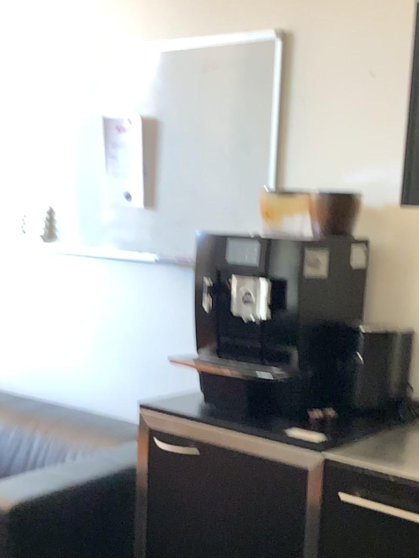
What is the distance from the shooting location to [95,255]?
3115 mm

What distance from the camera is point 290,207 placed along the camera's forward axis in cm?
251

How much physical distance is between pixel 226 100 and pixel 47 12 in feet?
3.09

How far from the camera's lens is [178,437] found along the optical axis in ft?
6.86

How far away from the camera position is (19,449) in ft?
9.66

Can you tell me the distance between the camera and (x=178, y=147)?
2.82 meters

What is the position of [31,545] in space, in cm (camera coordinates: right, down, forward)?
(-47, 69, 218)

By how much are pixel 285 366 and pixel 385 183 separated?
2.01 ft

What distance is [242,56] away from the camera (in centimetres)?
264

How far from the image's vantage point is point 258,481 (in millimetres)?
1944

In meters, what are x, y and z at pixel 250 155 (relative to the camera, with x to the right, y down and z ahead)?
(0.13, -0.37, 2.63)

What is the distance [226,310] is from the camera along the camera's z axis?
214 cm

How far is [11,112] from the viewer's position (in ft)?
11.1

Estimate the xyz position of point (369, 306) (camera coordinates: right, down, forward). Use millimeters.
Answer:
(452, 78, 2380)

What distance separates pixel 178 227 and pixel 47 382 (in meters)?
0.92
